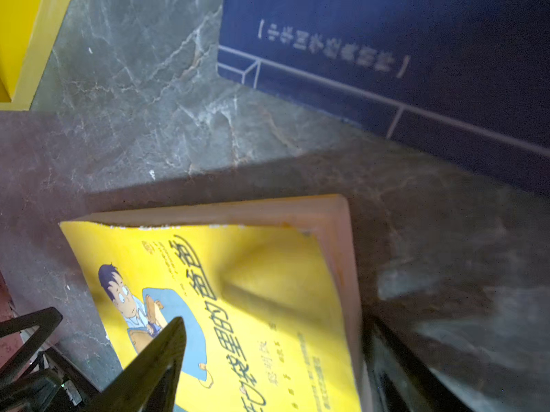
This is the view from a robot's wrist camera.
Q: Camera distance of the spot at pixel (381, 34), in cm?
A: Looks like 6.3 centimeters.
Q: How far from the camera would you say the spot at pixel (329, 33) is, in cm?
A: That's 6.9 centimeters.
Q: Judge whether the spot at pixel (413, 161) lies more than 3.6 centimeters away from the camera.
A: Yep.
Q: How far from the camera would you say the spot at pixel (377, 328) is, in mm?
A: That's 88 millimeters.
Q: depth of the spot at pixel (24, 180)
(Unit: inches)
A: It's roughly 10.0 inches from the lens.
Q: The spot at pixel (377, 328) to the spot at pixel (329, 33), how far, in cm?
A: Approximately 9.5 centimeters.
